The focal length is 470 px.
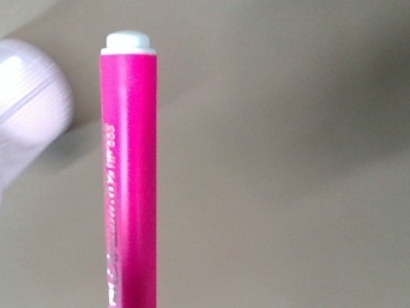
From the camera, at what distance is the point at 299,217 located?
321mm

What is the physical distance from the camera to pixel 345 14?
243mm

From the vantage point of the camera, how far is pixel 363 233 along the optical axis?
313 millimetres

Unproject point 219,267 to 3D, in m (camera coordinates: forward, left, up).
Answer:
(0.372, -0.012, -0.092)

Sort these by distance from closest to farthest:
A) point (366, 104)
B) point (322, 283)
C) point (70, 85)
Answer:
point (366, 104) → point (70, 85) → point (322, 283)

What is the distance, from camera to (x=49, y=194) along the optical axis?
382 mm

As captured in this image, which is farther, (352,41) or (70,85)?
(70,85)

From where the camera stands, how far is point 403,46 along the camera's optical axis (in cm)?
24.4

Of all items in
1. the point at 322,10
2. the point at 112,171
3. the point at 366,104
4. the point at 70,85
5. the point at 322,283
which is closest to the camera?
the point at 112,171

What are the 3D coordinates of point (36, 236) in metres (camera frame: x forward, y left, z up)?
(0.420, 0.158, -0.078)

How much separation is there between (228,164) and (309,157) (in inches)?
2.09

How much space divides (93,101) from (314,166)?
15.1cm

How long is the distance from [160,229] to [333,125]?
0.161m

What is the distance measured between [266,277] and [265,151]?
0.383 ft

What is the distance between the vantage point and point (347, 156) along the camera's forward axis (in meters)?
0.286

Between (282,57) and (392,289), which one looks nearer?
(282,57)

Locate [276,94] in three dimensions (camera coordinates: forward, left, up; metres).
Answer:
(0.276, -0.041, 0.034)

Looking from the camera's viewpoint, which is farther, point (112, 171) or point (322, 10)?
point (322, 10)

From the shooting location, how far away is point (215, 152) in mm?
311

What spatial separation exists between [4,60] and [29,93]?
0.090 feet

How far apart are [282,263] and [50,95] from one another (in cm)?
20.4

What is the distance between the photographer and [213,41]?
0.269m

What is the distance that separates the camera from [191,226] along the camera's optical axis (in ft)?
1.166
